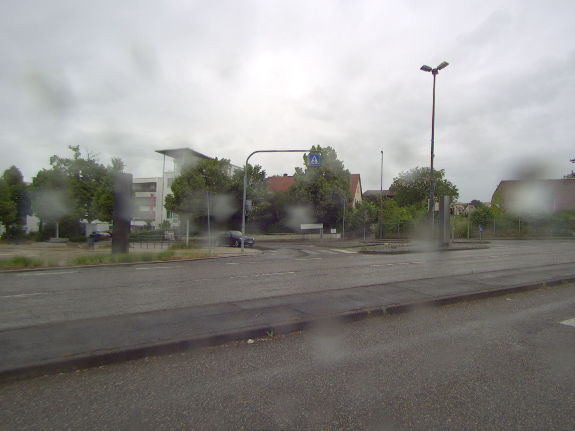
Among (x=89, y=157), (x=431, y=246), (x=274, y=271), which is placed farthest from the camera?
(x=89, y=157)

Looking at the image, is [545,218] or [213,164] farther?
[213,164]

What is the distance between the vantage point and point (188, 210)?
27570mm

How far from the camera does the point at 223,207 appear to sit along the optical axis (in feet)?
158

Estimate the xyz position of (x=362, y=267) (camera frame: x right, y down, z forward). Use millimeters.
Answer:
(2317, 1531, 10913)

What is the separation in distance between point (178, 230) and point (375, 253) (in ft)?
136

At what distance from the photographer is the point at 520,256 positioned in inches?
584

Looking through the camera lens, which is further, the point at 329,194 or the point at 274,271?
the point at 329,194

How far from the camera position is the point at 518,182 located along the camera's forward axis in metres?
71.0

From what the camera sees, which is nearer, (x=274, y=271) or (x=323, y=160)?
(x=274, y=271)

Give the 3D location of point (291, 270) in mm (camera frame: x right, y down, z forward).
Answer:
(118, 1520, 10107)

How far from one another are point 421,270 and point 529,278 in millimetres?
2625

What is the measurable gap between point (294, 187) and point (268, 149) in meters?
19.9

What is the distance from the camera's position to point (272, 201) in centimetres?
5158

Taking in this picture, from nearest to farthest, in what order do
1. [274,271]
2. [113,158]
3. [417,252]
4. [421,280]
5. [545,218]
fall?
[421,280] → [274,271] → [417,252] → [113,158] → [545,218]

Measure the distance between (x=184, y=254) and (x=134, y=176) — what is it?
2851 inches

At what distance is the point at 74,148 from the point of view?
57603 millimetres

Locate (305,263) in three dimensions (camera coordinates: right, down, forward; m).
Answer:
(0.59, 1.53, 11.69)

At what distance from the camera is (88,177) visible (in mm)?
57359

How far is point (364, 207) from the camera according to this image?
1986 inches

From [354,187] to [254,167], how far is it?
1901cm

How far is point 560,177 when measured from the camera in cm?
6791

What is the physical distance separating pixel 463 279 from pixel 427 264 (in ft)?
13.1
